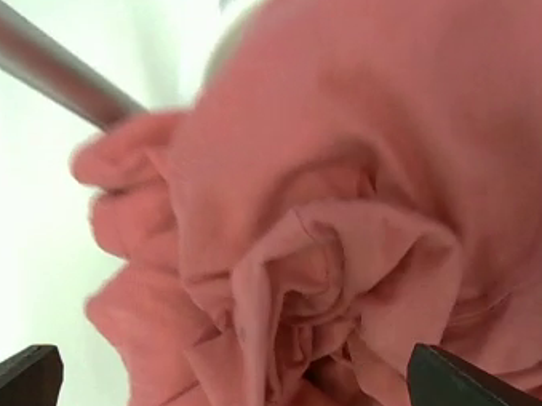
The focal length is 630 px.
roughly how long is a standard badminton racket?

a badminton racket is usually about 67 cm long.

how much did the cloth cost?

can't tell its price from a photo

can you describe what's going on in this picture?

a bunched-up piece of pinkish red cloth fills most of the view, with lots of folds in the middle. a blurry grey bar comes in from the top left against a pale background, and dark gripper tips poke in at the bottom corners.

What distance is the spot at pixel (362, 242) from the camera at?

Around 19.5 cm.

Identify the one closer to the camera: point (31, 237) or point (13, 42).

Point (13, 42).

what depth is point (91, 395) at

Around 41.5 cm.

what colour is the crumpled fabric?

a pinkish red

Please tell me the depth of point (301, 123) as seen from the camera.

Around 20.9 cm.

